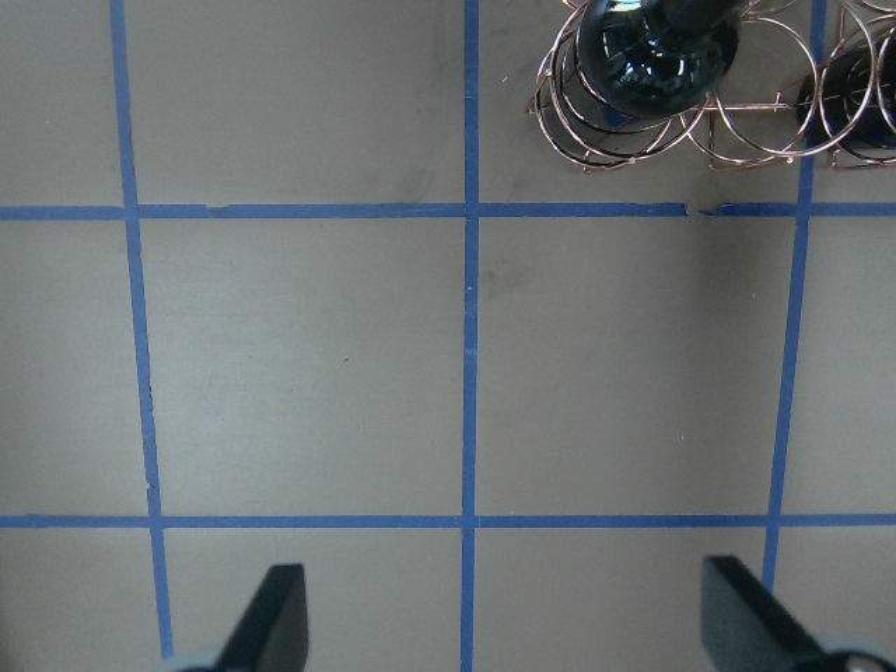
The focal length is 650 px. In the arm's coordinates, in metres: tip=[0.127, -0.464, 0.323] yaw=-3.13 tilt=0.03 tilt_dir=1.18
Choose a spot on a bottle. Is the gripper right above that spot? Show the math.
Bottle: pixel (651, 55)
Going straight down, the gripper lands at: (473, 360)
Error right in the picture ≈ 0.074 m
Error up in the picture ≈ 0.162 m
Picture right, in the arm's axes = (cos(yaw), sin(yaw)) = (cos(-3.13), sin(-3.13)) = (-1.000, -0.012)
Picture up, in the arm's axes = (-sin(yaw), cos(yaw)) = (0.012, -1.000)
Move = error right × picture right + error up × picture up = 0.074 × (-1.000, -0.012) + 0.162 × (0.012, -1.000) = (-0.072, -0.163) m
Target = tip + move = (0.127, -0.464) + (-0.072, -0.163) = (0.055, -0.627) m
Length of the move = √((-0.072)² + (-0.163)²) = 0.178 m
Lined up (within 0.02 m)? 0.178 ≥ 0.02, so no
